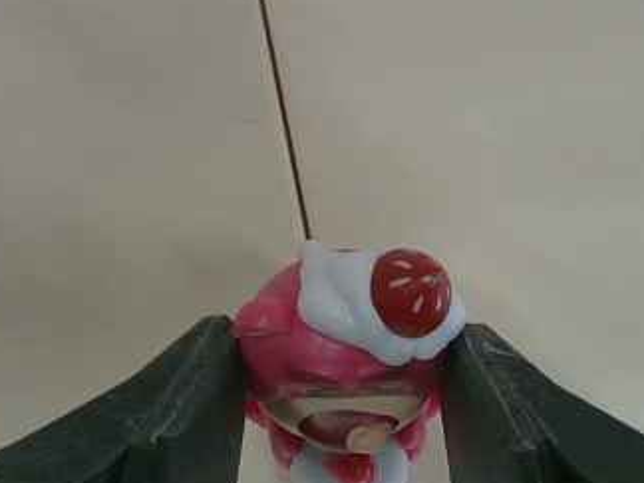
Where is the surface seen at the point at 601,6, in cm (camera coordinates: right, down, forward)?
(8.6, -7.2, 23.3)

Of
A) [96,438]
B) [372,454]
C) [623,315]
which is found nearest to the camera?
[96,438]

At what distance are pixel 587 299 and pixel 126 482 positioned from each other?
5.98 inches

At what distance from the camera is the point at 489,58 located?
0.754 ft

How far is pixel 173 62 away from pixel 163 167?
3.7 cm

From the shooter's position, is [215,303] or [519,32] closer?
[215,303]

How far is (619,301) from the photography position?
0.652 feet

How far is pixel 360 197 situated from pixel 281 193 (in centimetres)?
2.2

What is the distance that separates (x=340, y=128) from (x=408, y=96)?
22mm

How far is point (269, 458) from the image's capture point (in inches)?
7.48

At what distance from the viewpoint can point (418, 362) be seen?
0.127 meters

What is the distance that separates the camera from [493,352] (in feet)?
0.395

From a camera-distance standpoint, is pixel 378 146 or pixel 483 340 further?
pixel 378 146

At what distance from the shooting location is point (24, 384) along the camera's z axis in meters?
0.205

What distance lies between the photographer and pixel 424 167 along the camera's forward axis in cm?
21.8

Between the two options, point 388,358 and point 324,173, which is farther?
point 324,173

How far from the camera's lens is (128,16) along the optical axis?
251 millimetres

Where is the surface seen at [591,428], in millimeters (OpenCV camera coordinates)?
(31, 21, 89)

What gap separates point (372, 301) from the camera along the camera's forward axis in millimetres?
123

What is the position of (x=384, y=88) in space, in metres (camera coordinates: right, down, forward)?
(0.019, -0.045, 0.229)

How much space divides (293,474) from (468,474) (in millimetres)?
38

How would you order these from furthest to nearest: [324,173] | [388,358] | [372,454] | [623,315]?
[324,173]
[623,315]
[372,454]
[388,358]

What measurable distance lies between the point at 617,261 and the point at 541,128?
0.043 m
